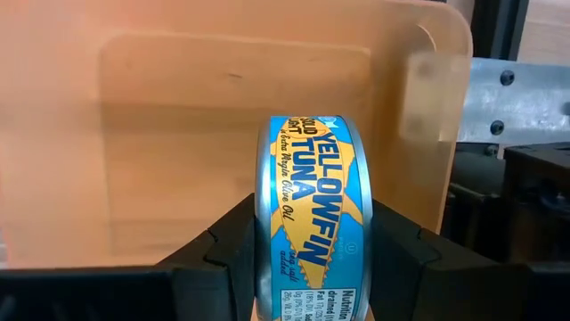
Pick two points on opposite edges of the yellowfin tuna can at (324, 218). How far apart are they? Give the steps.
Physical size: about 3.3 cm
Opposite edges: (256, 218), (371, 218)
Size in the image = 371 - 256 = 115 px
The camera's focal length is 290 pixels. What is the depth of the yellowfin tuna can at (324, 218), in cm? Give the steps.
Distance = focal length * physical size / size in the image = 290 * 3.3 / 115 = 8.3 cm
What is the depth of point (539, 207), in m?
0.083
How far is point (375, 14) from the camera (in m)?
0.172
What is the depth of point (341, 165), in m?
0.087
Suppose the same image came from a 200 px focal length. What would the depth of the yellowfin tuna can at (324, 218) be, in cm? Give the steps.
Distance = focal length * physical size / size in the image = 200 * 3.3 / 115 = 5.7 cm
